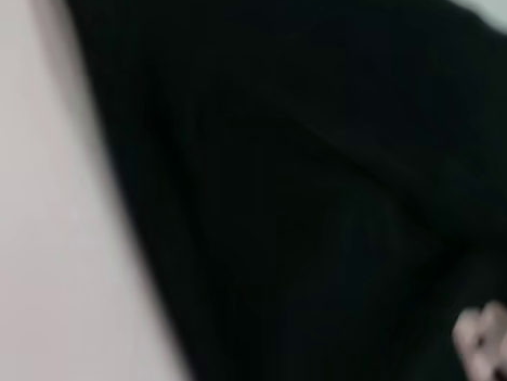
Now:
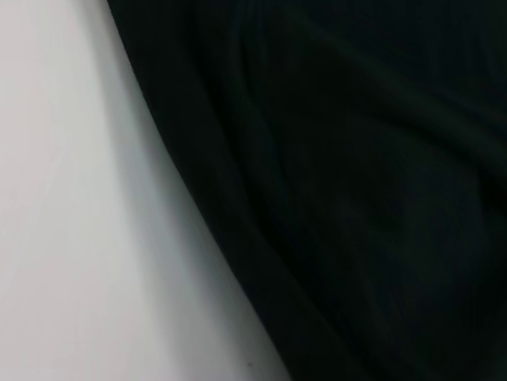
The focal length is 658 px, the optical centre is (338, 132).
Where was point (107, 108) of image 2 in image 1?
[91, 177]
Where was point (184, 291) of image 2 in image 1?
[163, 325]
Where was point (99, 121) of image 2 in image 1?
[85, 189]
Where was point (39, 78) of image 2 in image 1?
[35, 159]
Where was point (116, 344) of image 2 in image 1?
[112, 373]
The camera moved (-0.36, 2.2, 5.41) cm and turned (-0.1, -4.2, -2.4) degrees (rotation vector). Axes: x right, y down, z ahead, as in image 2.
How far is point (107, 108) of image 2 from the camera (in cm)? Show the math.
Match in image 1: (91, 177)
Lens distortion: small
Corrected for the turn = (91, 177) rotated by (0.1, 4.2, 2.4) degrees = (143, 166)
Parallax in y = 166 - 108 = 58 px
Pixels from centre = 166 - 132 = 34 px
Depth = (focal length × move down - pixels from centre × move ahead) / parallax = (658 × 2.2 - 34 × 5.41) / 58 = (1447.6 - 183.94) / 58 = 1263.66 / 58 = 21.8 cm
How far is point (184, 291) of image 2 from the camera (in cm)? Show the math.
Match in image 1: (163, 325)
Lens distortion: small
Corrected for the turn = (163, 325) rotated by (0.1, 4.2, 2.4) degrees = (206, 314)
Parallax in y = 314 - 291 = 23 px
Pixels from centre = 314 - 132 = 182 px
Depth = (focal length × move down - pixels from centre × move ahead) / parallax = (658 × 2.2 - 182 × 5.41) / 23 = (1447.6 - 984.62) / 23 = 462.98 / 23 = 20.1 cm
